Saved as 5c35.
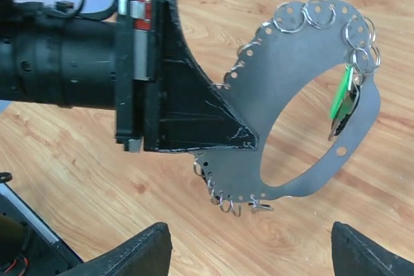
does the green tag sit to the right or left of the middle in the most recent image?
Right.
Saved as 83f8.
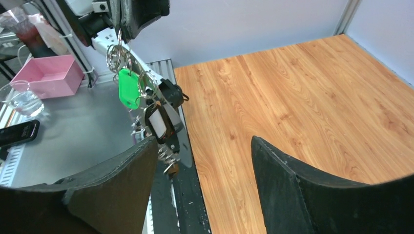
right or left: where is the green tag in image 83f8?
Left.
